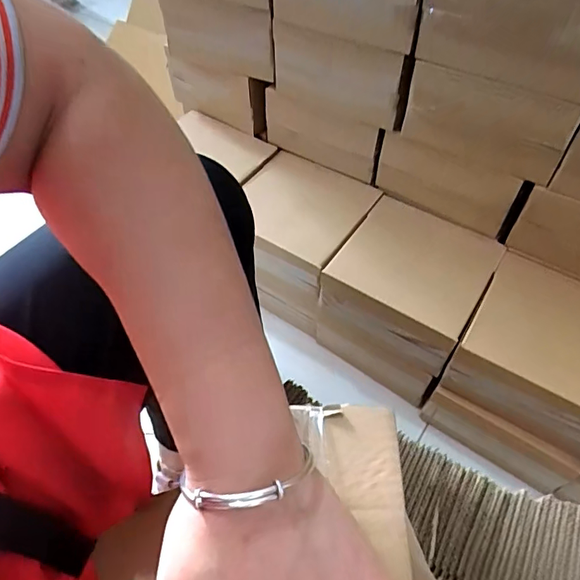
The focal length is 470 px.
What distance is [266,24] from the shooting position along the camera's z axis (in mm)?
651

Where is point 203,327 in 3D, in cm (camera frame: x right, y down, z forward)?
(-4.0, 1.8, 21.8)

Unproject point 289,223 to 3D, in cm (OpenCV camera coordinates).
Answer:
(-0.1, -10.0, 70.2)

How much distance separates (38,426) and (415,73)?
21.80 inches

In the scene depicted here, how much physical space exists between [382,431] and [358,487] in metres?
0.035

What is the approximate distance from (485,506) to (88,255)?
0.414 meters

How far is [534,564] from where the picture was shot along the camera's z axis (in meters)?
0.412

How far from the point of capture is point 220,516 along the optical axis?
21.4 cm

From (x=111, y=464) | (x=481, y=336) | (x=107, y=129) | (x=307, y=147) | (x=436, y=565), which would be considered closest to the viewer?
(x=107, y=129)

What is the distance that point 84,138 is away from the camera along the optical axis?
20.4cm

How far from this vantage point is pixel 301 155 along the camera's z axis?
773 millimetres

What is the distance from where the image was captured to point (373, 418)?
0.931ft

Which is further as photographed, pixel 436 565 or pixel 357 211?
pixel 357 211

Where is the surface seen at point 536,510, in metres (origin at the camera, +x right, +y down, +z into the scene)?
(0.231, 0.206, 0.436)

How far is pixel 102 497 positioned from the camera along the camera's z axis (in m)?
0.350

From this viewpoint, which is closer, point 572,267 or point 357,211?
point 572,267

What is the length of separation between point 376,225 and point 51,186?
0.538 meters

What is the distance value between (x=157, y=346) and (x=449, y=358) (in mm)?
477

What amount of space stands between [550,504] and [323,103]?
0.571 m

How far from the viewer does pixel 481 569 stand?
0.410 m

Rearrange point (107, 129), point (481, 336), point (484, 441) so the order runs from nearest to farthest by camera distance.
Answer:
point (107, 129)
point (481, 336)
point (484, 441)

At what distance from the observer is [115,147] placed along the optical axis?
8.29 inches
